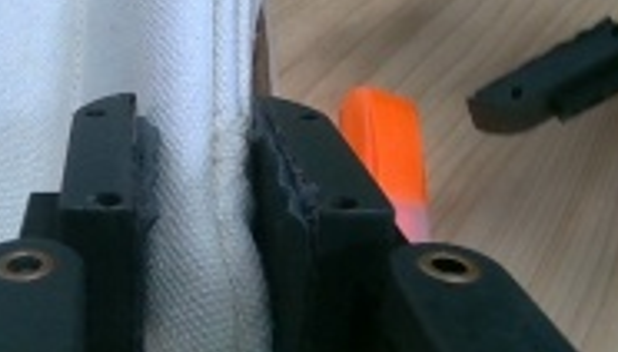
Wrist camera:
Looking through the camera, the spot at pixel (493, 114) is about 0.206m away.
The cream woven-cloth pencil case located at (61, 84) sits 0.179m from the camera.
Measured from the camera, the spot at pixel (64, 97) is 0.178m away.
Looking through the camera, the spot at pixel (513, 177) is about 0.265m away.
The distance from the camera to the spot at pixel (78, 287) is 0.069m.
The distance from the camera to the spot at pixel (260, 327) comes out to 0.095m.
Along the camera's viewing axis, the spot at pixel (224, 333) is 0.093m out.
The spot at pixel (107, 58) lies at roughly 0.157m from the camera.
